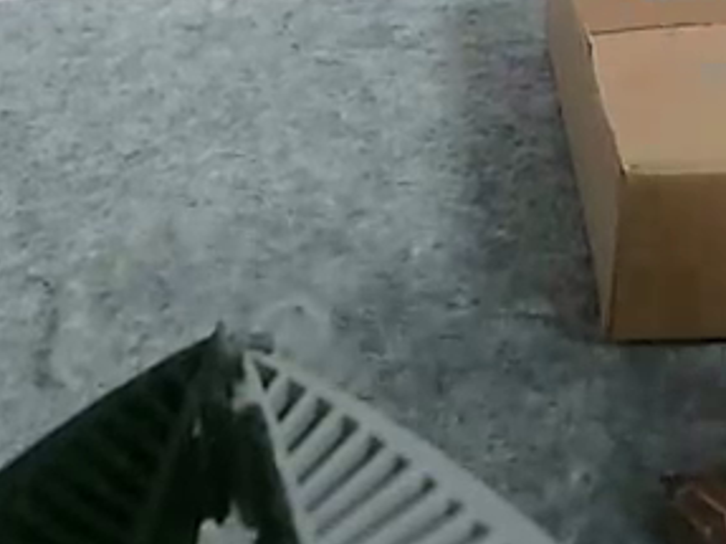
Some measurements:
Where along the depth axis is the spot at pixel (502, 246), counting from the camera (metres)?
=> Approx. 0.314 m
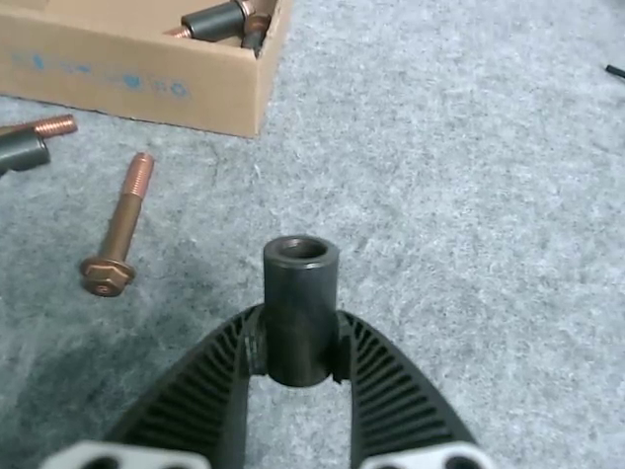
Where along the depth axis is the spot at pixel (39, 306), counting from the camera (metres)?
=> Approx. 0.180 m
